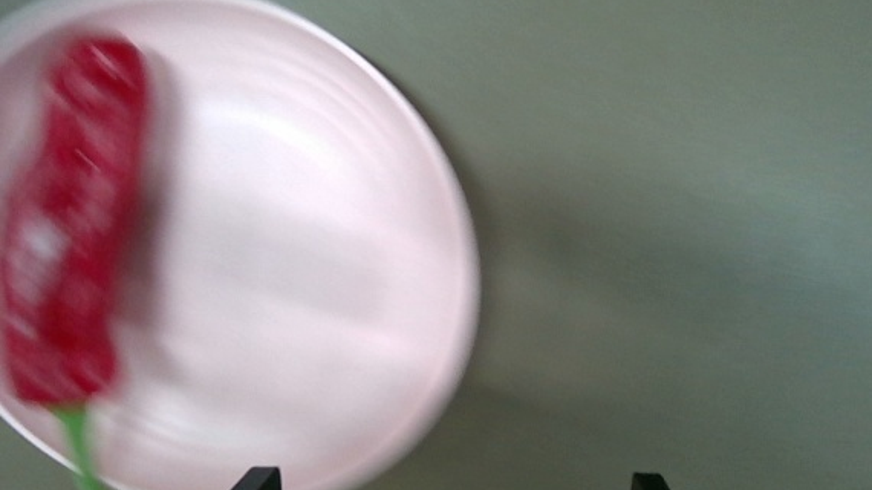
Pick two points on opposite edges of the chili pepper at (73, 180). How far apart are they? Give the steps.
True size ≈ 13.7 cm
Edge pixels: (59, 418), (83, 37)
Size in pixels = sqrt((83 - 59)^2 + (418 - 37)^2) = 382 px
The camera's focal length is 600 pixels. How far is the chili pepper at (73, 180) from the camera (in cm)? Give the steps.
Depth = focal length * true size / size in pixels = 600 * 13.7 / 382 = 21.5 cm
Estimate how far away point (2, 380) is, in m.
0.224
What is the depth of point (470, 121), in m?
0.232
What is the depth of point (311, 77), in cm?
21.5
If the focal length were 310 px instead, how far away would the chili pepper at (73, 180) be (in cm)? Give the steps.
Depth = focal length * true size / size in pixels = 310 * 13.7 / 382 = 11.1 cm
